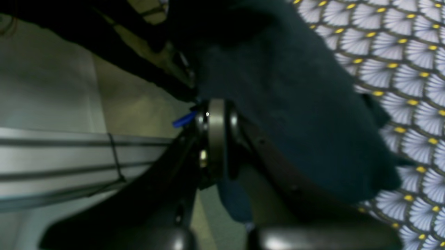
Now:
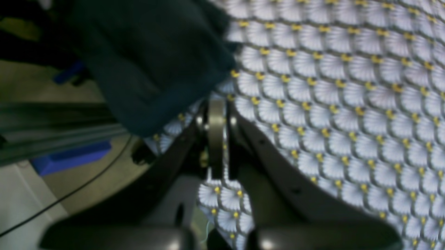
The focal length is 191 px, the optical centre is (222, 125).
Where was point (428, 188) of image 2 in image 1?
out of view
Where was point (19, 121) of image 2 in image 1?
[137, 155]
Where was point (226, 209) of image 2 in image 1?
out of view
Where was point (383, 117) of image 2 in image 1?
out of view
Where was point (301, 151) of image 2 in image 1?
out of view
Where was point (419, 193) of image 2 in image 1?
out of view
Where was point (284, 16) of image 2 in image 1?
out of view
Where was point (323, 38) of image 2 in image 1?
out of view
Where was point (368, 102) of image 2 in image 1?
out of view
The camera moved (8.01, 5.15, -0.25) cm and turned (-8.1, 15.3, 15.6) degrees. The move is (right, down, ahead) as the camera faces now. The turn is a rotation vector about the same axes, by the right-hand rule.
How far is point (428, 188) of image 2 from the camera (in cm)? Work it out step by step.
Match in image 1: out of view, so can't triangulate
Depth ≈ 20.3 cm
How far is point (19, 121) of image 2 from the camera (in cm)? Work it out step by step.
Match in image 1: (137, 155)
Lens distortion: too large to triangulate
Depth ≈ 22.9 cm
